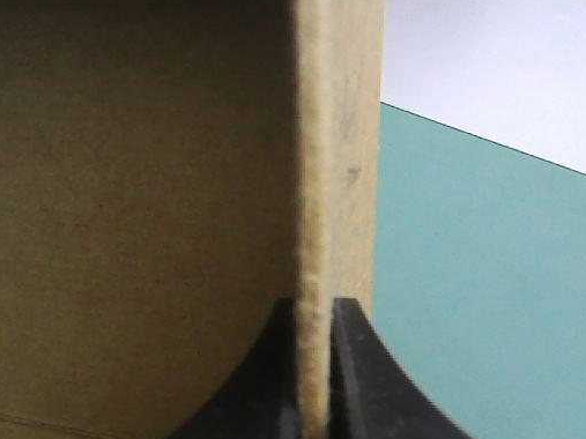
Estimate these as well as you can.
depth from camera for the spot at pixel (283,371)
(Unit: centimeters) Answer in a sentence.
The estimated depth of the spot at pixel (283,371) from the camera is 9.0 cm.
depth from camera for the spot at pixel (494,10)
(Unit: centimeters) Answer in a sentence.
The estimated depth of the spot at pixel (494,10) from the camera is 191.3 cm.
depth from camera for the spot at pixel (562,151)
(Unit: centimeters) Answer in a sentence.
The estimated depth of the spot at pixel (562,151) from the camera is 163.2 cm.
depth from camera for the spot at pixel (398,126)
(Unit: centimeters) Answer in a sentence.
The estimated depth of the spot at pixel (398,126) from the camera is 62.9 cm.
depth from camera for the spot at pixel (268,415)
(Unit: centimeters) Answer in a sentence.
The estimated depth of the spot at pixel (268,415) from the camera is 7.8 cm.
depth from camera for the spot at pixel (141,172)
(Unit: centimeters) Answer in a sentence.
The estimated depth of the spot at pixel (141,172) from the camera is 21.0 cm.
